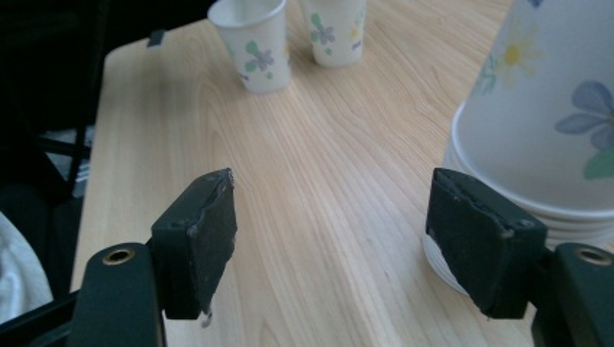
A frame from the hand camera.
(1) Distance of the point at (161, 100) from the lens? Write numbers in words.
Solution: fourteen inches
(2) what depth is the point at (367, 213) at
Write numbers in words.
Solution: nine inches
(3) Compute the norm of the vector from the point at (507, 33) to the point at (367, 213). Write numbers in words.
Solution: six inches
(4) Can you tell how much farther the camera is from the point at (558, 227) than from the point at (546, 314)? Write numbers in words.
Solution: two inches
(5) Who's farther from the camera here, the point at (271, 324) or the point at (507, 33)?
Solution: the point at (271, 324)
(6) depth from camera for the point at (472, 201)
Write numbers in words.
Solution: three inches
(7) Between the point at (161, 100) and the point at (558, 227), what's the distance? Write numbers in words.
Solution: fourteen inches
